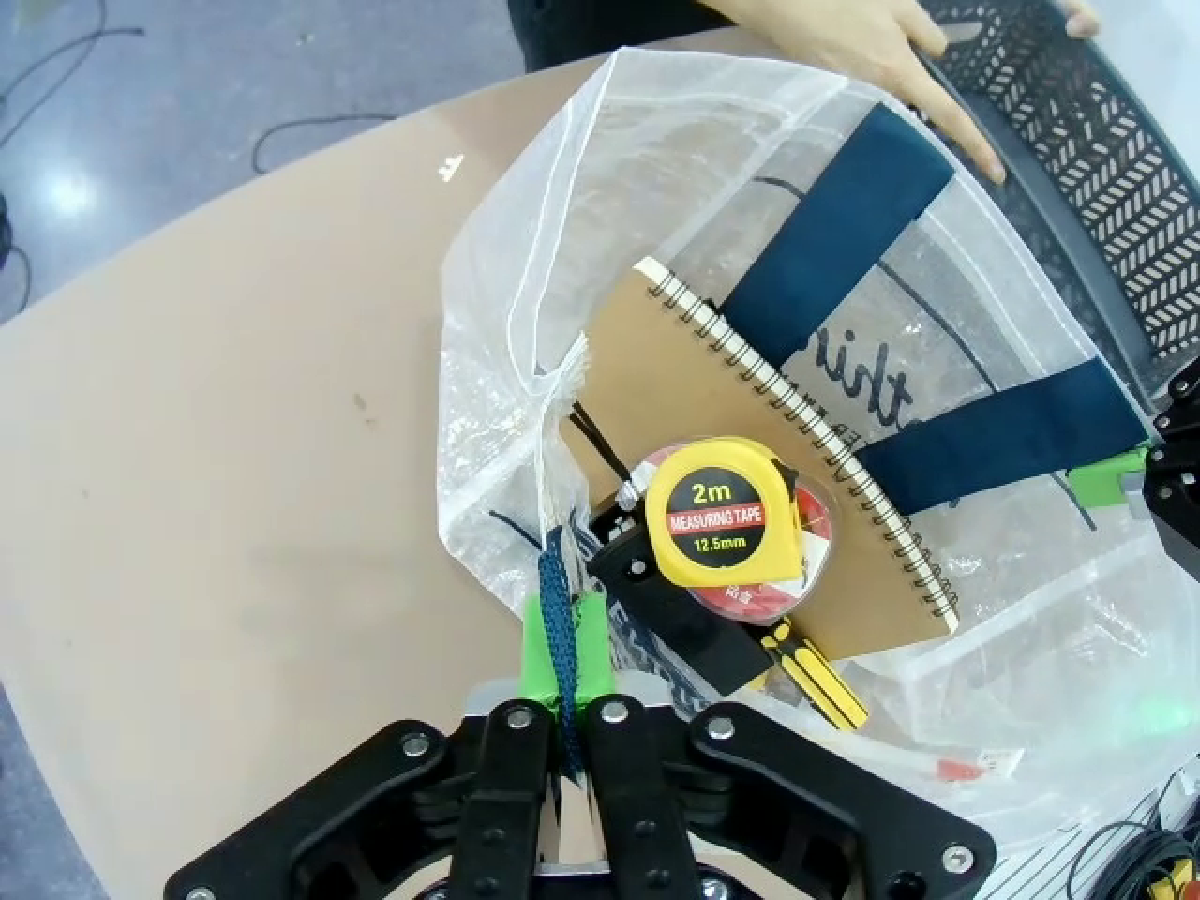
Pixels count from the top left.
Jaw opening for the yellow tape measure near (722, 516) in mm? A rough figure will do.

I'd say 50mm.

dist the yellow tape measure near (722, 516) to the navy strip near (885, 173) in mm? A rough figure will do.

approx 123mm

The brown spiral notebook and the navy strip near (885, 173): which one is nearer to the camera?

The navy strip, it seems.

